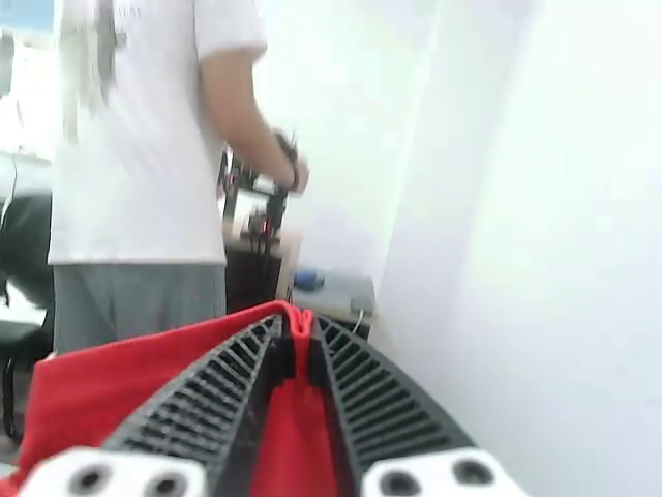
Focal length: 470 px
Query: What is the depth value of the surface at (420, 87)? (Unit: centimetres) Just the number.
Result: 229.9
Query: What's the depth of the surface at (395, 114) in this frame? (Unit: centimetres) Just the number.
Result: 231.5
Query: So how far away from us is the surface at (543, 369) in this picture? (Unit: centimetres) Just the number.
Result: 115.8
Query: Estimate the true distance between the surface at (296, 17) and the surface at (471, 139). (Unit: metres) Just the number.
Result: 1.104
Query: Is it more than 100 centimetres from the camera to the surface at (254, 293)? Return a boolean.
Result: True
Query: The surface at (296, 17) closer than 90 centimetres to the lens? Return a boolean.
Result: False
